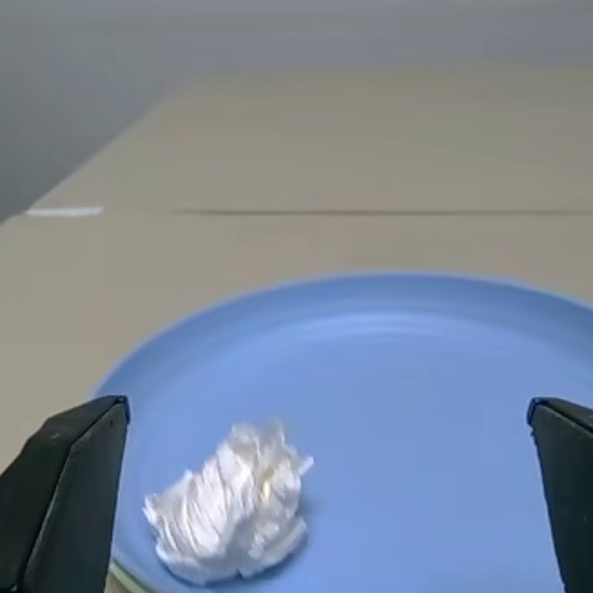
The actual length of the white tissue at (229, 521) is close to 1.7 inches.
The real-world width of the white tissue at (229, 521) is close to 1.2 inches.
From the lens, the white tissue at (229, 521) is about 7.0 inches away.
